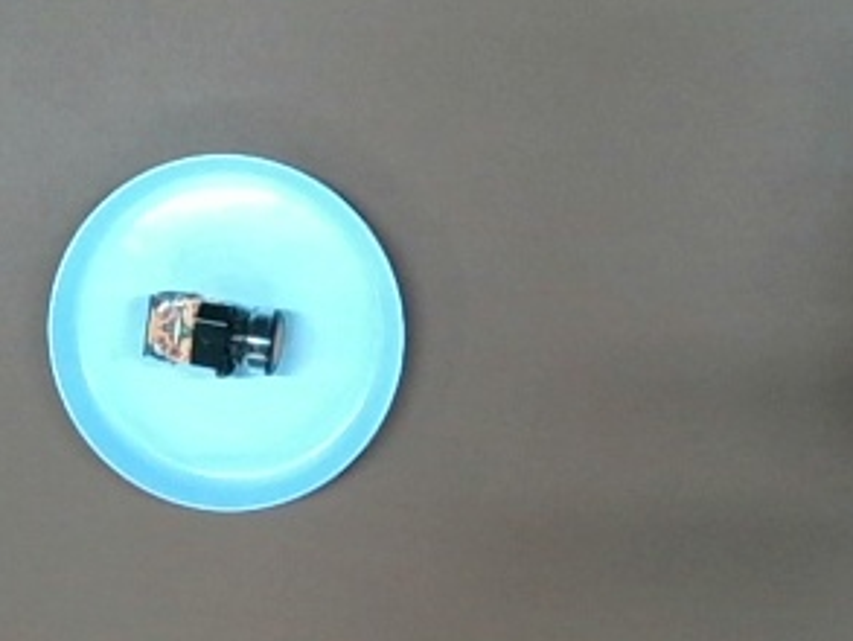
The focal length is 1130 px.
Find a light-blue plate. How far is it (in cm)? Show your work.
Position in the image: (240, 231)
Edge pixels: (227, 155), (227, 511)
Span in pixels = 511 - 155 = 356 px
True span ~ 18.6 cm
Distance = focal length * true span / span in pixels = 1130 * 18.6 / 356 = 59.0 cm
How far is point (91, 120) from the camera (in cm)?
59.3
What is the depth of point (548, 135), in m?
0.58
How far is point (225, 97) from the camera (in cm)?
58.9
